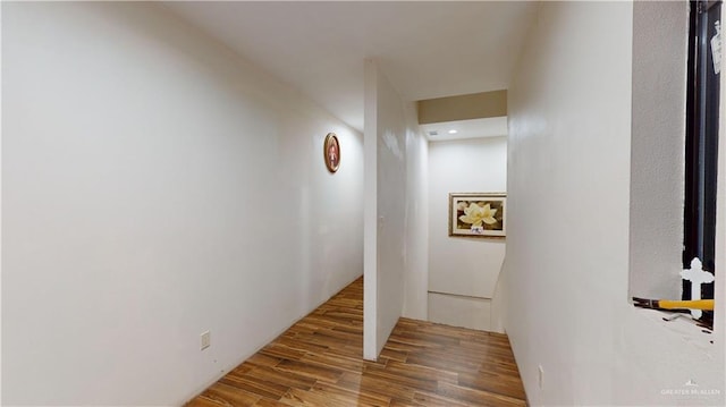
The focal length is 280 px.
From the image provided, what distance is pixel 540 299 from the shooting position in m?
1.51

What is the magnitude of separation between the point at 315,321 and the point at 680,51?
9.86ft

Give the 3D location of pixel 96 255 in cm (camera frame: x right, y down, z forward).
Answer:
(-124, 24, 133)

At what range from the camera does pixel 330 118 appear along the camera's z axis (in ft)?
11.7

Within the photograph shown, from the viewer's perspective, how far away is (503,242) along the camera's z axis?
439 centimetres

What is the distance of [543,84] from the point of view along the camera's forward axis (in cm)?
147

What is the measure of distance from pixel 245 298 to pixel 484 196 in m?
3.73

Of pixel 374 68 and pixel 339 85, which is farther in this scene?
pixel 339 85

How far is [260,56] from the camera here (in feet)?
7.04

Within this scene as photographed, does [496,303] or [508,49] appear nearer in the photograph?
[508,49]

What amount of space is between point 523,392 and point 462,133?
3314mm

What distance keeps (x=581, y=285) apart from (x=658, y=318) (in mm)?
385

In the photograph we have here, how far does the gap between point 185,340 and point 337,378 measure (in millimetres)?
1019

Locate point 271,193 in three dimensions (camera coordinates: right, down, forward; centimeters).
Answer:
(-80, -9, 250)

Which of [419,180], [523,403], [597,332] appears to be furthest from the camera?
[419,180]

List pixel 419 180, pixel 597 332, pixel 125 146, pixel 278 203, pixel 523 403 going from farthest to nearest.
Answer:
pixel 419 180
pixel 278 203
pixel 523 403
pixel 125 146
pixel 597 332

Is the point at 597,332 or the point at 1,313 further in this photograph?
the point at 1,313

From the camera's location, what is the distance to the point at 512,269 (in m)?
2.43

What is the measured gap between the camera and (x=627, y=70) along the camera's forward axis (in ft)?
2.36

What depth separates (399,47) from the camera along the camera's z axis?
6.63ft

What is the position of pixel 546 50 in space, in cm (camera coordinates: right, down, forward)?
(92, -77, 143)

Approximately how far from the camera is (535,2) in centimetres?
156

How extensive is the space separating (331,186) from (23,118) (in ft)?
8.71
